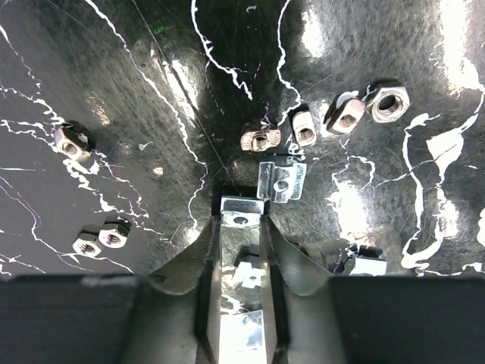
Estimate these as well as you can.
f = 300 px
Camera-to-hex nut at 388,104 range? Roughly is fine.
11 cm from the camera.
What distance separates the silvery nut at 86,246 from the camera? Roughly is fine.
The depth is 16 cm.
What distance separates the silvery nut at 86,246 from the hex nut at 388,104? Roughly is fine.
I get 16 cm.
